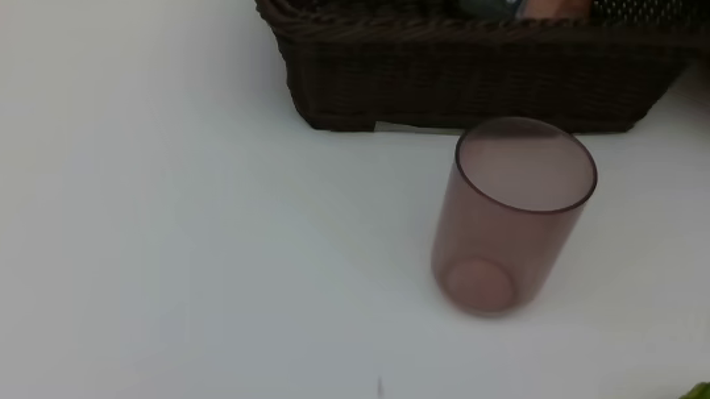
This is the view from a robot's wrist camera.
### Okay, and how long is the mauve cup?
10.7 cm

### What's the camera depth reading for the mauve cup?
42.3 cm

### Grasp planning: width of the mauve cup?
6.2 cm

